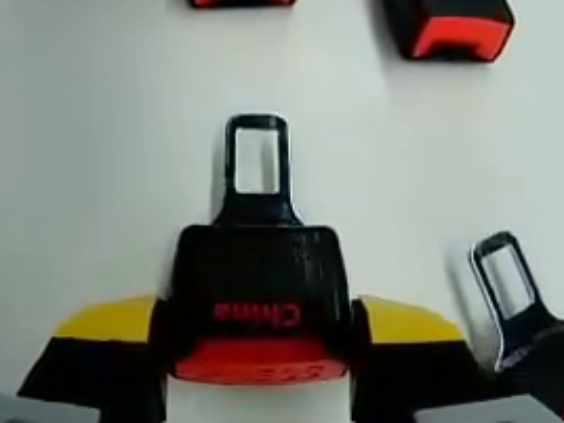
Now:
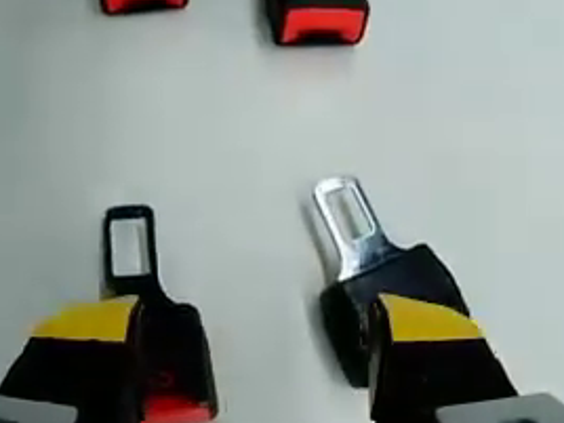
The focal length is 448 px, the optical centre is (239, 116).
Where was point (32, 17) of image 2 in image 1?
[93, 11]
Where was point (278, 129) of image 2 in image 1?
[416, 164]
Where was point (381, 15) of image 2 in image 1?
hidden
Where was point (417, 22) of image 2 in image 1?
[541, 35]
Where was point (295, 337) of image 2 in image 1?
out of view
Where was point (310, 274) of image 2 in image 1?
hidden
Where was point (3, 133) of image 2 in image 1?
[55, 161]
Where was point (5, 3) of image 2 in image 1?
out of view
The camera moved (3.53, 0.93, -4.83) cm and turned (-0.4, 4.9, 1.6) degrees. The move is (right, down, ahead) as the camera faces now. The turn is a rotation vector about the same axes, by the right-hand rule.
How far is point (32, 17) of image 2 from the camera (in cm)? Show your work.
Same point in image 1: (93, 11)
Lens distortion: too large to triangulate
Depth by eye ≈ 24.0 cm
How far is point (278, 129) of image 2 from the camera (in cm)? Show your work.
Same point in image 1: (416, 164)
Lens distortion: too large to triangulate
Depth by eye ≈ 21.5 cm
